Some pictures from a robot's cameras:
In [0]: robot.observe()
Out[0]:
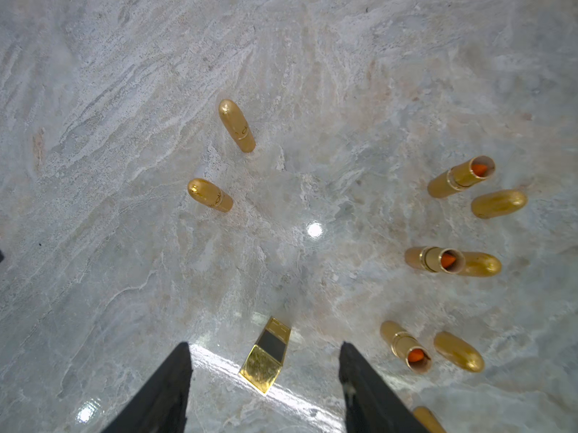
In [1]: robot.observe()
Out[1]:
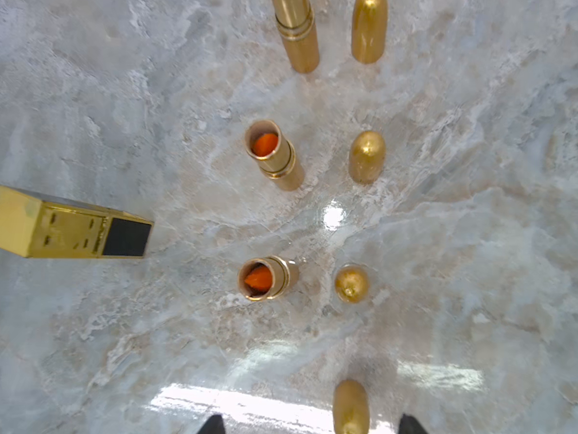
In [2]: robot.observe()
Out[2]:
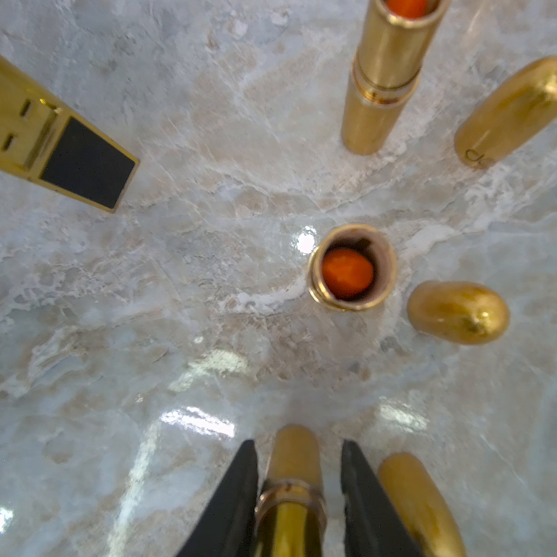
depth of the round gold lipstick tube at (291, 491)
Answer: About 7.4 cm.
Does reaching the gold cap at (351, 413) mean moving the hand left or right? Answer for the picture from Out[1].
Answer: Right.
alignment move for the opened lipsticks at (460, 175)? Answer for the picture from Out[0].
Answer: Right 14.3 cm; up 3.2 cm.
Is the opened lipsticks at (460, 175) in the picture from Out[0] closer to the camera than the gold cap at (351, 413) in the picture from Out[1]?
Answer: Nope.
